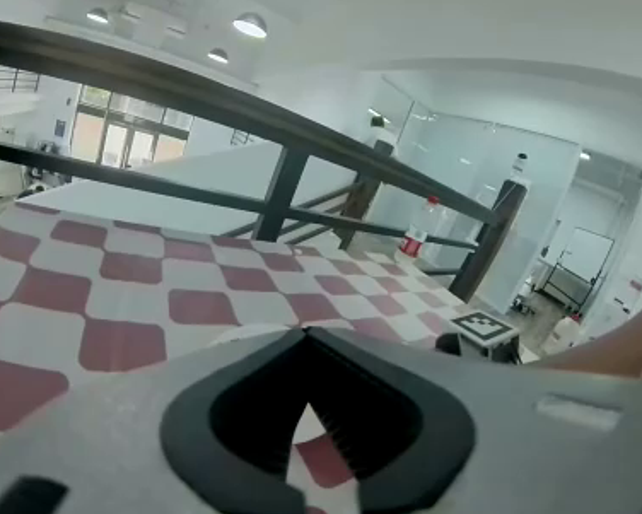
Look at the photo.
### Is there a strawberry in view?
Nope.

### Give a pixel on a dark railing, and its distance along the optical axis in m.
(x=303, y=156), 0.616m

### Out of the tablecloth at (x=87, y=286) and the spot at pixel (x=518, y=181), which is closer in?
That's the tablecloth at (x=87, y=286).

